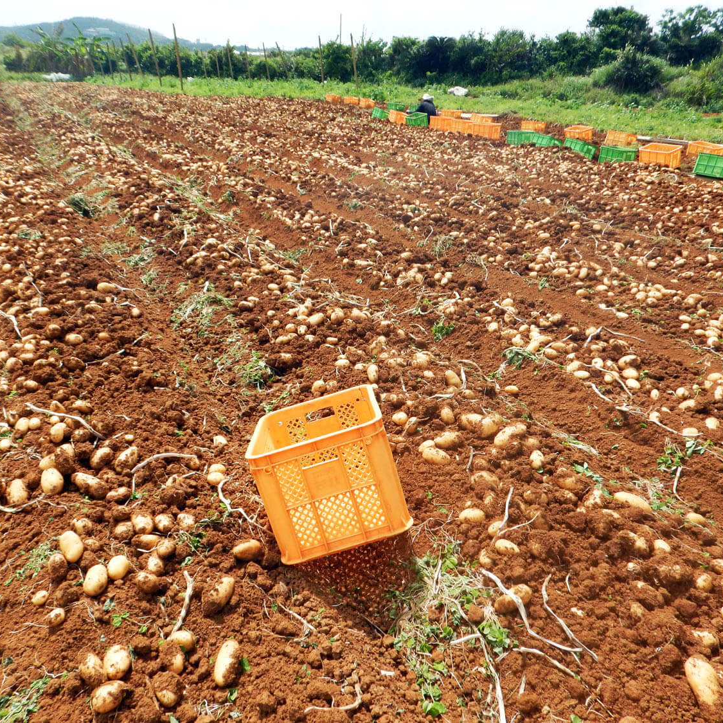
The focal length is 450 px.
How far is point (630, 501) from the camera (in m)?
2.486
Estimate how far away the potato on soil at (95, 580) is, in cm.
204.9
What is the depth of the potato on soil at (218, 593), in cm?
202.3
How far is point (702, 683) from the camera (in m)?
1.750
